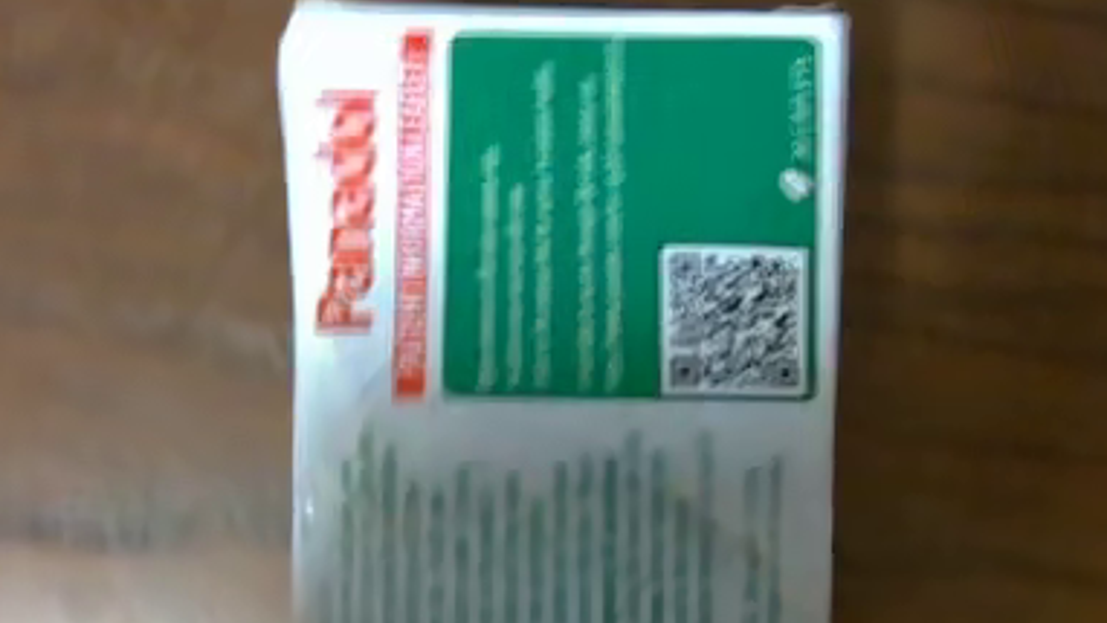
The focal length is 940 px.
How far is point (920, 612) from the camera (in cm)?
11.4
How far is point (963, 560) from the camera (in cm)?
11.4
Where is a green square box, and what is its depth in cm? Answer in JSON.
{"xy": [633, 137], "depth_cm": 9.3}
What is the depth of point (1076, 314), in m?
0.114
